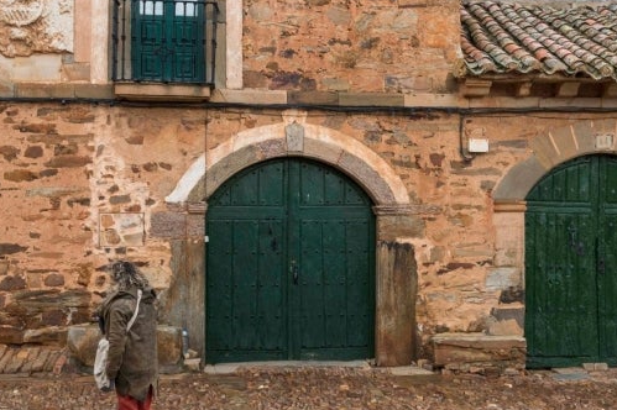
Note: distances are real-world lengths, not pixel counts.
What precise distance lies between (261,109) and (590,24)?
4.07 m

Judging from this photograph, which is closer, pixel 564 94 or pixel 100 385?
pixel 100 385

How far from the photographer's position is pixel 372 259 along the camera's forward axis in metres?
7.29

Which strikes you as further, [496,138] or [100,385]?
[496,138]

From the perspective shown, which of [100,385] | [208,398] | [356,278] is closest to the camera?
[100,385]

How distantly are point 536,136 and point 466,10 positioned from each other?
2.29m

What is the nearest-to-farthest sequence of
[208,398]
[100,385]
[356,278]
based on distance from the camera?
1. [100,385]
2. [208,398]
3. [356,278]

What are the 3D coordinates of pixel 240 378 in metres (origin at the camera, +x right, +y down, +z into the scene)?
(-0.64, 1.65, 6.77)

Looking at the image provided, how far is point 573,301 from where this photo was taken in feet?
23.9

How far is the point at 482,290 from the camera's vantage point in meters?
7.14

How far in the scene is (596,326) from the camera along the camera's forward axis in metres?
7.28

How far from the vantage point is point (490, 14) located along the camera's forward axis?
8.47m

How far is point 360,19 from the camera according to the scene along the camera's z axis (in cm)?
715

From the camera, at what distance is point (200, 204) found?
699 centimetres

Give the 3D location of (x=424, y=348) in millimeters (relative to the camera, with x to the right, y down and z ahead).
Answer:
(1176, 1455, 7124)

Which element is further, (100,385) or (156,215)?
(156,215)

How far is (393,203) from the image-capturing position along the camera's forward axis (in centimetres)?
710

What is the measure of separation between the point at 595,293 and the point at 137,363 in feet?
16.1

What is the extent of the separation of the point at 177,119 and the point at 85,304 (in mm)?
2029

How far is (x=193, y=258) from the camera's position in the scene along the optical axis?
23.1 ft

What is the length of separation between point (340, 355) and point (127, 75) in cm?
354

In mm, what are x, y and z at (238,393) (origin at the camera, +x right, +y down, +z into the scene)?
(-619, 1664, 6298)

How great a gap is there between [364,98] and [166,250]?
248 centimetres
